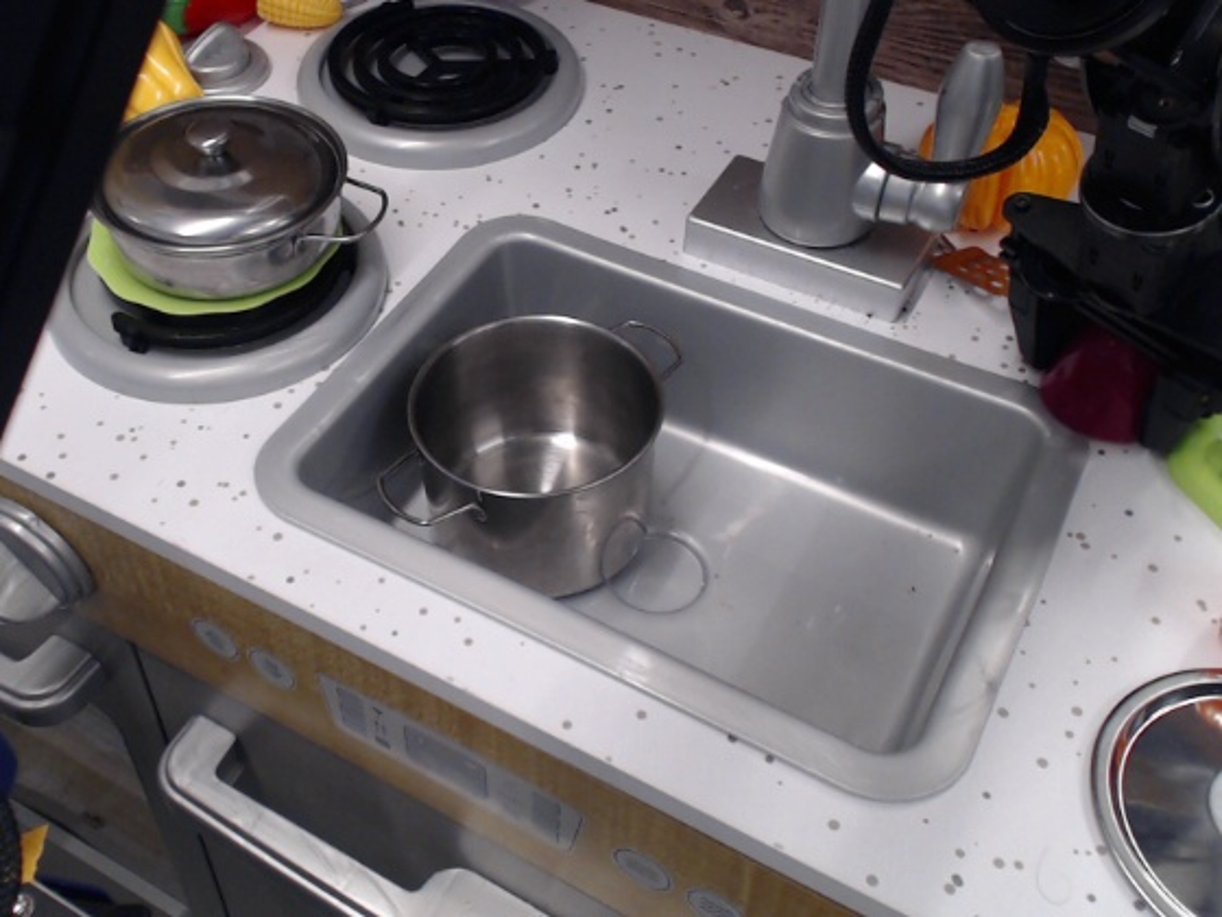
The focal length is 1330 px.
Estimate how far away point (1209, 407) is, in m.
0.426
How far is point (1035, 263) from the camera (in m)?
0.459
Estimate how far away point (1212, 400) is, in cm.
42.3
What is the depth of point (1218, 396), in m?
0.424
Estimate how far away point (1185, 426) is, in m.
0.434
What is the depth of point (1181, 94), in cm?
36.6
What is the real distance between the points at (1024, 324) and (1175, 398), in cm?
6.2
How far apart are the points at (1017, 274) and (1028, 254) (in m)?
0.008
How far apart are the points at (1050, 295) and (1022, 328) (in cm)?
2.4
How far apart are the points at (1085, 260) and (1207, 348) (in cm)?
4.6
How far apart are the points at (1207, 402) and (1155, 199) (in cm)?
7.7
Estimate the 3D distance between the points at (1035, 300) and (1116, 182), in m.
0.074
